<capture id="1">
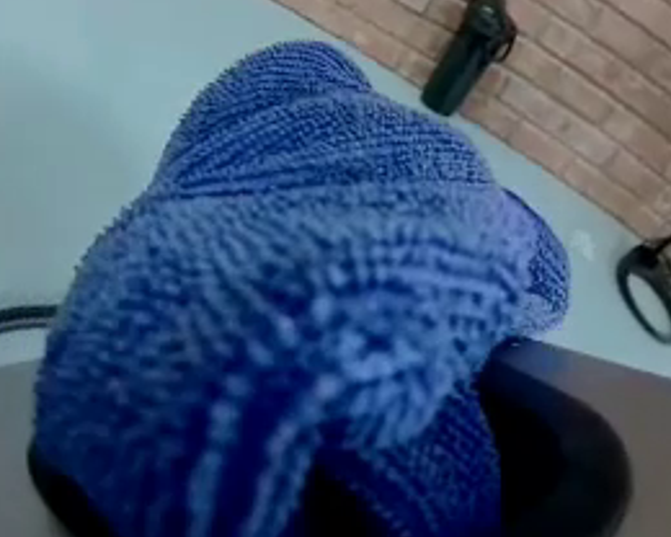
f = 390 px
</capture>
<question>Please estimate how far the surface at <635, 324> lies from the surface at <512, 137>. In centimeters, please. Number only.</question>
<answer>36.4</answer>
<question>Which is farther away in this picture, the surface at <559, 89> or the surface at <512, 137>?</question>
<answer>surface at <512, 137></answer>
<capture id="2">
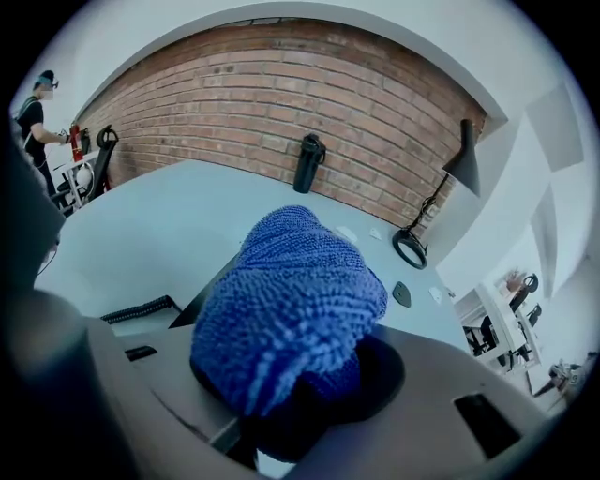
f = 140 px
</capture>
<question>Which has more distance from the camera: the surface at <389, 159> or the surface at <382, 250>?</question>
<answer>surface at <389, 159></answer>
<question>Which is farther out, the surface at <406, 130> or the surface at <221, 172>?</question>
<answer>surface at <221, 172></answer>
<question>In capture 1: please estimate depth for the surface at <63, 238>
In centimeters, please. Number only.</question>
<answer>25.0</answer>
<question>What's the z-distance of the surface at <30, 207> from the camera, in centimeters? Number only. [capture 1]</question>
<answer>24.7</answer>
